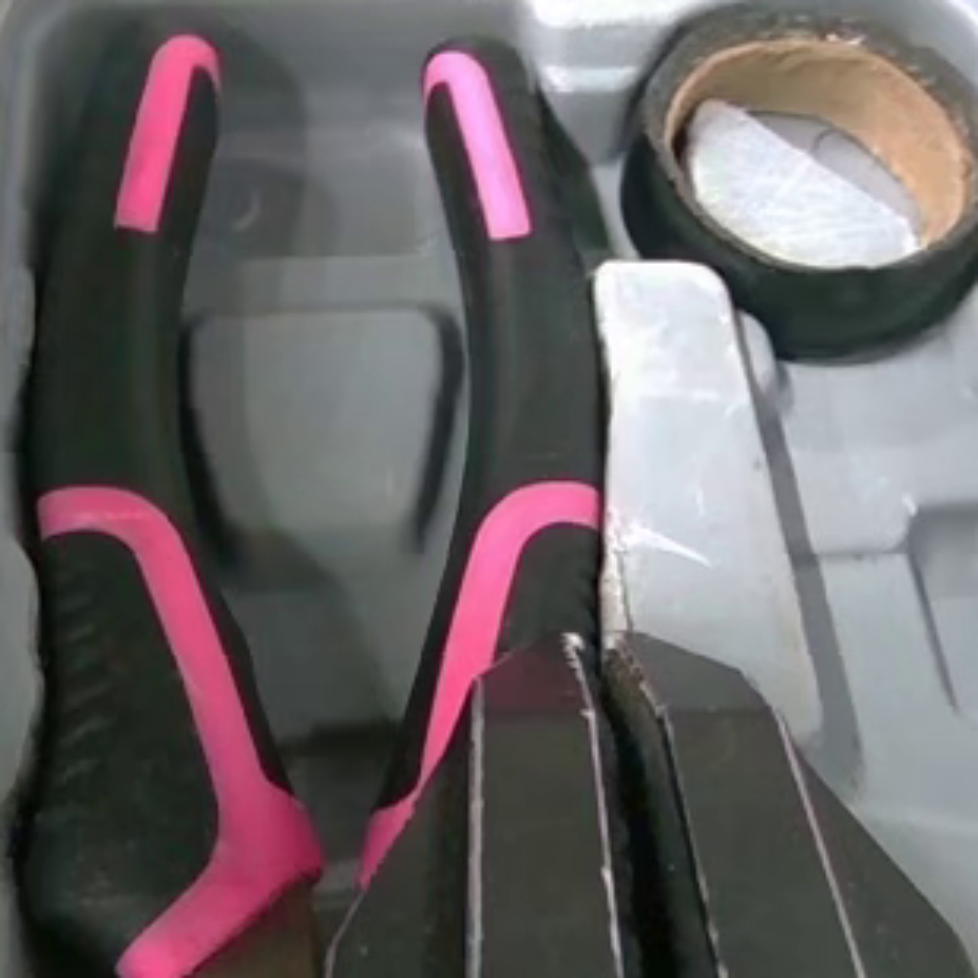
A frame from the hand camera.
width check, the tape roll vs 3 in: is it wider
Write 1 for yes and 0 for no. 0
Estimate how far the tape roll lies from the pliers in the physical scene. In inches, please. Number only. 2.8
